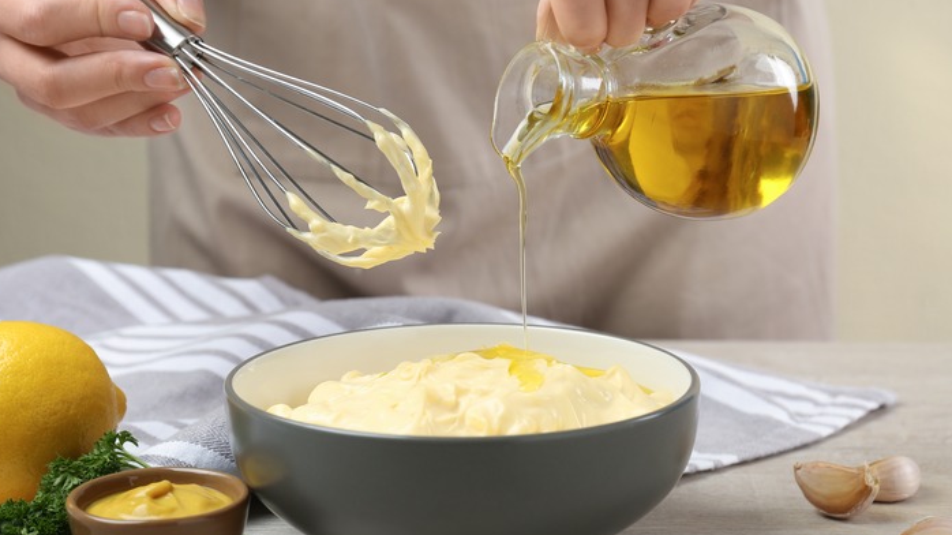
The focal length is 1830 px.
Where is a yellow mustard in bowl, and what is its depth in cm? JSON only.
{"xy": [160, 501], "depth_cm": 60.0}
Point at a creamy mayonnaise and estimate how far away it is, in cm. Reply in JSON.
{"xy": [476, 396], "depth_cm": 60.7}
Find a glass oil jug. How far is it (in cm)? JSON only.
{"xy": [671, 111], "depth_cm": 66.3}
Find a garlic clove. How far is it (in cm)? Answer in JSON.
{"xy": [836, 487], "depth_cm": 66.5}
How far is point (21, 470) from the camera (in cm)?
64.9
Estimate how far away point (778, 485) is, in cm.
70.5
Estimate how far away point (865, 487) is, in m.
0.665
